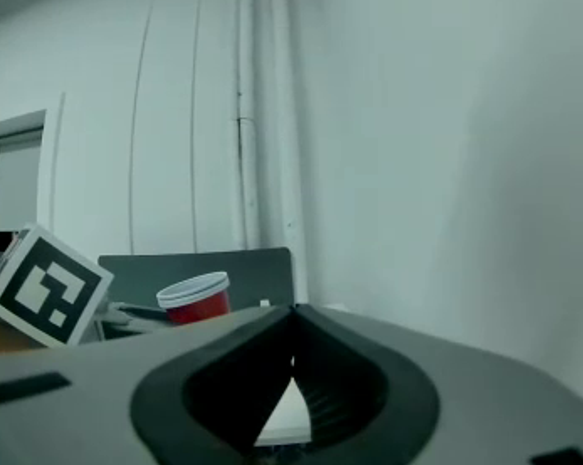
**Question:** From the camera's point of view, which is nearer: the spot at pixel (205,210) or the cups near (197,299)?
A) the spot at pixel (205,210)
B) the cups near (197,299)
**Answer:** B)

**Question:** How far does the spot at pixel (466,257) lie from the point of view of this shot?
A) 801 mm
B) 427 mm
C) 1501 mm
D) 228 mm
**Answer:** B)

**Question:** how far away is the spot at pixel (162,114) from the cups near (197,299)
A) 615 mm
B) 334 mm
C) 1135 mm
D) 2093 mm
**Answer:** C)

**Question:** What is the direct line distance between the spot at pixel (419,245) and the spot at pixel (466,257)?
A) 67 mm
B) 159 mm
C) 103 mm
**Answer:** B)

**Question:** The spot at pixel (308,66) — depth?
A) 1101 mm
B) 2165 mm
**Answer:** A)

